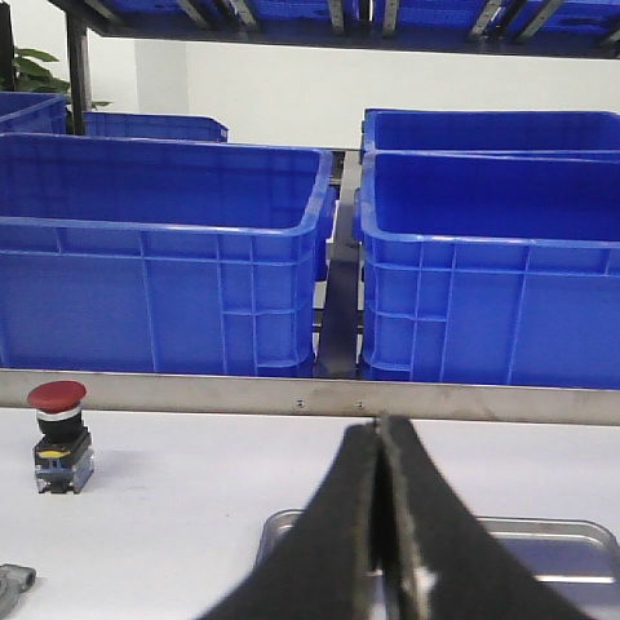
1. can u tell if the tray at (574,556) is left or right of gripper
right
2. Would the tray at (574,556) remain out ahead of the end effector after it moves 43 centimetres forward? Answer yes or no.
no
